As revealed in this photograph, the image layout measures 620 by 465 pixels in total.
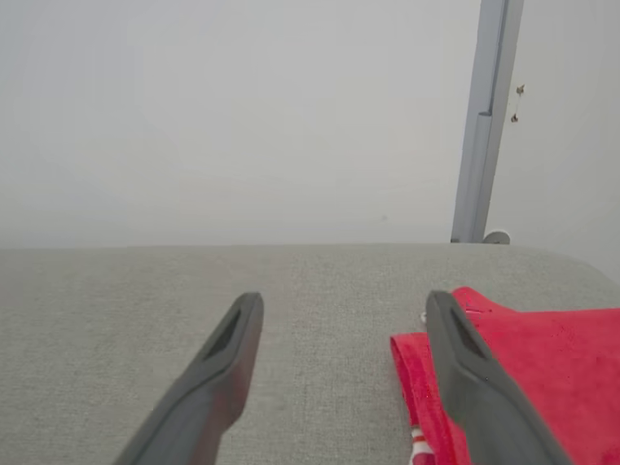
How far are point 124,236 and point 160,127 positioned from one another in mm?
187

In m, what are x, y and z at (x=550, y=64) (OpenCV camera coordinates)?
(0.337, -0.236, 0.543)

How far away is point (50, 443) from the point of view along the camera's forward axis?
0.235m

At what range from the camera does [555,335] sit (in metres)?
0.230

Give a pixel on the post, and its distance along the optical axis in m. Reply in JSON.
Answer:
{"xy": [491, 97], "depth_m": 0.557}

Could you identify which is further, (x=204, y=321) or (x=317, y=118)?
(x=317, y=118)

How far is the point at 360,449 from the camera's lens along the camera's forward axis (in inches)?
8.73

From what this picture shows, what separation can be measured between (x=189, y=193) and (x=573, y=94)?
0.575 meters

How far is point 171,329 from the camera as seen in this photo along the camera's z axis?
0.315 metres

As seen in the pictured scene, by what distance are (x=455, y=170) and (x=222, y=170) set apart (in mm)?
325

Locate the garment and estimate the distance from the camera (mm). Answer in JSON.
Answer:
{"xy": [597, 398], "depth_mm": 199}

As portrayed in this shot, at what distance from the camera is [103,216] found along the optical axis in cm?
61.0

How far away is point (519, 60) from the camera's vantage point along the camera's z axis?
0.542 m

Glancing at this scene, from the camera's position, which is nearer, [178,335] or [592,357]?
[592,357]

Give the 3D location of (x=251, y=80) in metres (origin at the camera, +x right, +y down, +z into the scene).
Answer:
(-0.073, -0.190, 0.508)

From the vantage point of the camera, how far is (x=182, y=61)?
499mm

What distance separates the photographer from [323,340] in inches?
11.61

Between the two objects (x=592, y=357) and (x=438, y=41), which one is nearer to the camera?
(x=592, y=357)

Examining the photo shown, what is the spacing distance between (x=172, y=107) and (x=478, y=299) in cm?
43.8
